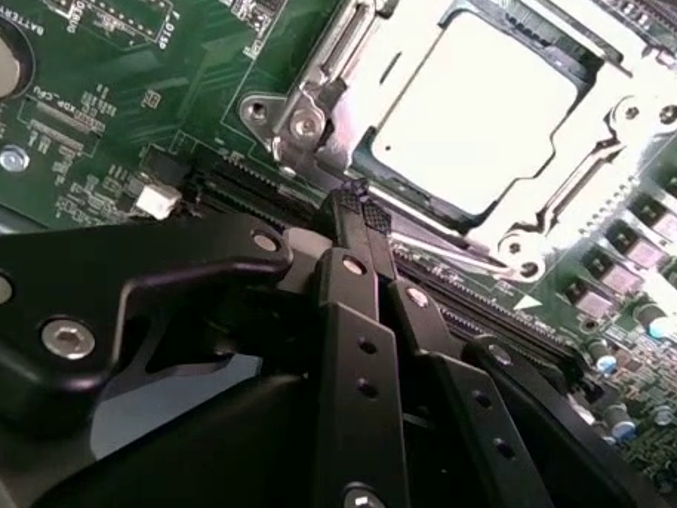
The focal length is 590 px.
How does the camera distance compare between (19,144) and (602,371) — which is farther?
(602,371)

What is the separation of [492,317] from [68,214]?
13.3 cm

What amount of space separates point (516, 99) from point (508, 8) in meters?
0.022

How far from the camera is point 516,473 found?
82 millimetres

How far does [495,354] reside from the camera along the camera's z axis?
0.122 metres

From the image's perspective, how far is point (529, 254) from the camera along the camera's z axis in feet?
0.576

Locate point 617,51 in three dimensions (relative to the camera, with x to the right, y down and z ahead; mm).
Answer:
(70, -51, 151)

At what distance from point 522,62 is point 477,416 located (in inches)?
3.63

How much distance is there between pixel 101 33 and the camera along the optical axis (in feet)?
0.471

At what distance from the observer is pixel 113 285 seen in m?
0.082

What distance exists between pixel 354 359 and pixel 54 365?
0.043 m

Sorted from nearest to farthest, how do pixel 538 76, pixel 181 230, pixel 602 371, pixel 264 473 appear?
pixel 264 473 → pixel 181 230 → pixel 538 76 → pixel 602 371

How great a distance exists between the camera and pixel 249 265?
105 mm

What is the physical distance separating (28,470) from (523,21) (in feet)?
0.458

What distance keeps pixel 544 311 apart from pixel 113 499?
0.519ft

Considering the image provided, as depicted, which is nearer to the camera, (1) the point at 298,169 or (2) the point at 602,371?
(1) the point at 298,169

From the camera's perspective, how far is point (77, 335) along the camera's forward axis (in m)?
0.071

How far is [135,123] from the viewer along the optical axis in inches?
6.11

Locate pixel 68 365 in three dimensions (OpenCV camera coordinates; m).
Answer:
(-0.032, 0.013, 0.067)

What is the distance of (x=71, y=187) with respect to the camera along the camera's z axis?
0.535 ft

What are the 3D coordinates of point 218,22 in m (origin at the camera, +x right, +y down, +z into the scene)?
(-0.030, -0.057, 0.144)

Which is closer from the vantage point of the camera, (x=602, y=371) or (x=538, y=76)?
(x=538, y=76)

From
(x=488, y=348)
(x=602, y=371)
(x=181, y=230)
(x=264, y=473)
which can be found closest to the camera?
(x=264, y=473)
